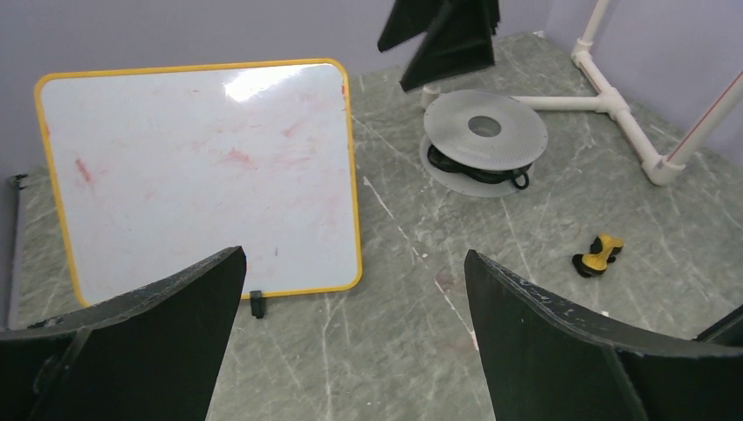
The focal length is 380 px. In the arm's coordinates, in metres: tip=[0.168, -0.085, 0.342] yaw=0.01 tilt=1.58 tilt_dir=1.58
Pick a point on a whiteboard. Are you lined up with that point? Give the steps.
Whiteboard: pixel (200, 153)
Where the gripper would land if lowered vertically: below the picture
Offset right in the picture: about -0.190 m
Offset up in the picture: about 0.250 m
Picture right, in the arm's axes = (cos(yaw), sin(yaw)) = (cos(0.01), sin(0.01)) = (1.000, 0.010)
Picture up, in the arm's axes = (-sin(yaw), cos(yaw)) = (-0.010, 1.000)
Move = offset right * picture right + offset up * picture up = -0.190 * (1.000, 0.010) + 0.250 * (-0.010, 1.000) = (-0.193, 0.248) m
Target = tip + move = (0.168, -0.085) + (-0.193, 0.248) = (-0.025, 0.163) m
Distance to move = sqrt((-0.193)^2 + 0.248^2) = 0.314 m
Lined up (within 0.02 m)? 0.314 >= 0.02, so no
